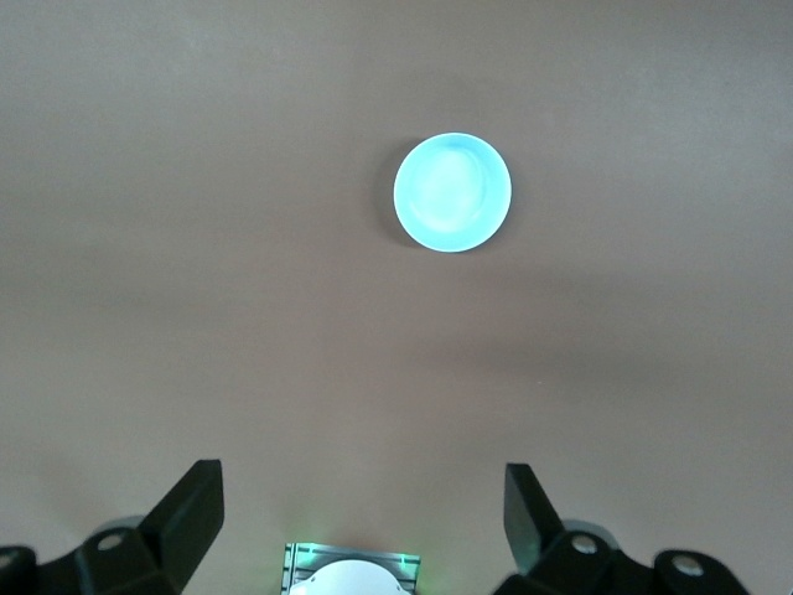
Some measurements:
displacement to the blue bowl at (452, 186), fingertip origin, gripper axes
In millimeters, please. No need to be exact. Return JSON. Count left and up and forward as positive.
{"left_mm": -72, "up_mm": 140, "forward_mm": 378}
